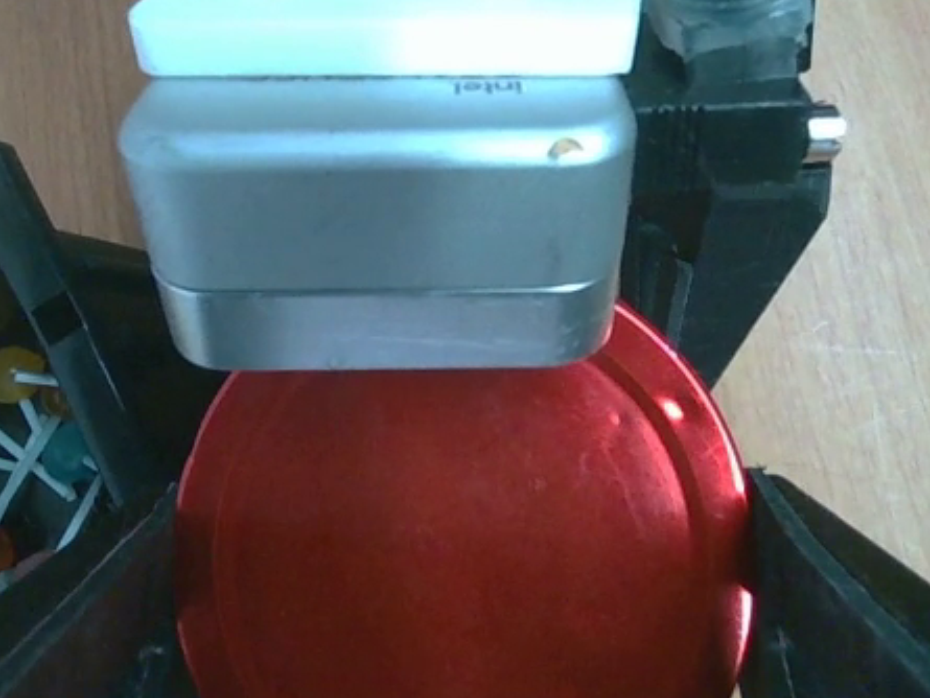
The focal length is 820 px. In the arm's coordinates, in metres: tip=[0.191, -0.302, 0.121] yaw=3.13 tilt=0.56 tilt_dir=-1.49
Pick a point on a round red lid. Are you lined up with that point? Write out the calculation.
Round red lid: pixel (471, 554)
Where the gripper would land: (466, 534)
Offset right in the picture ≈ 0.001 m
Offset up in the picture ≈ 0.000 m
Picture right, in the arm's axes = (cos(yaw), sin(yaw)) = (cos(3.13), sin(3.13)) = (-1.000, 0.012)
Picture up, in the arm's axes = (-sin(yaw), cos(yaw)) = (-0.012, -1.000)
Move = offset right * picture right + offset up * picture up = 0.001 * (-1.000, 0.012) + 0.000 * (-0.012, -1.000) = (-0.001, 0.000) m
New position = tip + move = (0.191, -0.302) + (-0.001, 0.000) = (0.190, -0.302) m
Length of the move = sqrt((-0.001)^2 + 0.000^2) = 0.001 m
Lined up (within 0.02 m)? 0.001 < 0.02, so yes
